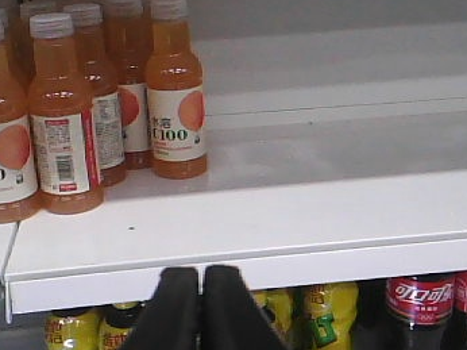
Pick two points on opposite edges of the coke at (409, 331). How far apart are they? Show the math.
Physical span ≈ 6.6 cm
Edges: (387, 331), (443, 333)
Span in the image = √((443 - 387)² + (333 - 331)²) = 56 px
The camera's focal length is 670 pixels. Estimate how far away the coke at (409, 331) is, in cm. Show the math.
Depth = focal length × physical span / span in the image = 670 × 6.6 / 56 = 79.0 cm
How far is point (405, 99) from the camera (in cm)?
93.5
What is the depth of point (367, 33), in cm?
89.9
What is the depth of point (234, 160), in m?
0.806
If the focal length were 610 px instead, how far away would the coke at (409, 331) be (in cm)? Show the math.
Depth = focal length × physical span / span in the image = 610 × 6.6 / 56 = 71.9 cm
